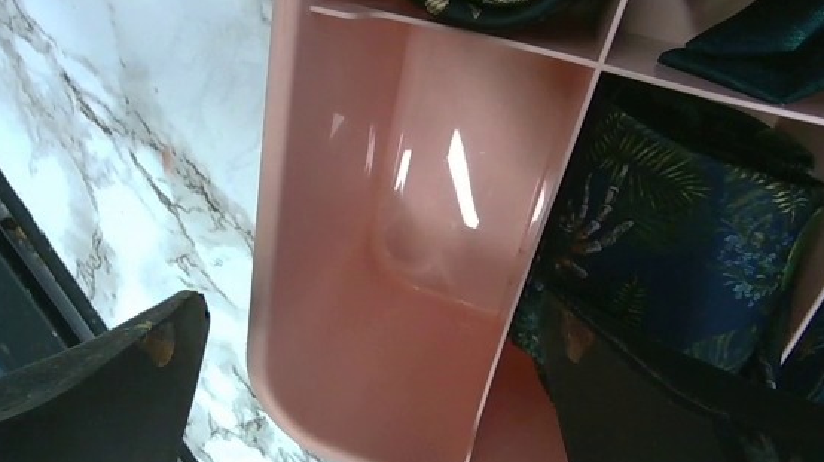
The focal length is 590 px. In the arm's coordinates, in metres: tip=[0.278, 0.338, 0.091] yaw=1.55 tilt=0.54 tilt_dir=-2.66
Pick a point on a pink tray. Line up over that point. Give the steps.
Pink tray: pixel (421, 134)
Where the gripper would land: (432, 200)
Offset right in the image ≈ -0.005 m
Offset up in the image ≈ 0.025 m
Image right, in the arm's axes = (cos(yaw), sin(yaw)) = (cos(1.55), sin(1.55)) = (0.021, 1.000)
Image up, in the arm's axes = (-sin(yaw), cos(yaw)) = (-1.000, 0.021)
Move = offset right · image right + offset up · image up = -0.005 · (0.021, 1.000) + 0.025 · (-1.000, 0.021) = (-0.025, -0.004) m
Target = tip + move = (0.278, 0.338) + (-0.025, -0.004) = (0.253, 0.334) m
Length of the move = √((-0.025)² + (-0.004)²) = 0.025 m
Lined up before moving (within 0.02 m)? 0.025 ≥ 0.02, so no
